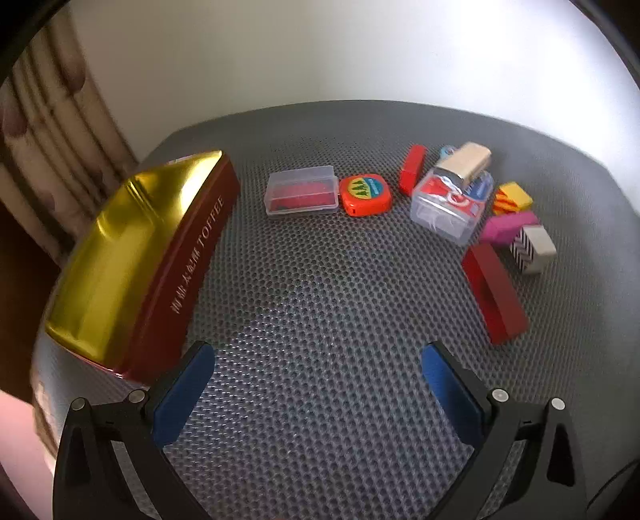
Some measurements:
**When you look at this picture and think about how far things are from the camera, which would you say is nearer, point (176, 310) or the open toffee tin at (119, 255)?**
point (176, 310)

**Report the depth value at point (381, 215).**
21.9 centimeters

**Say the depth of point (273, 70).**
37.1 centimeters

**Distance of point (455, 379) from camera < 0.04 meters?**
no

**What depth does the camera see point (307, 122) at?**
36.2 centimeters

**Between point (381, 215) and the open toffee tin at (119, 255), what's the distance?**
32.3 centimeters

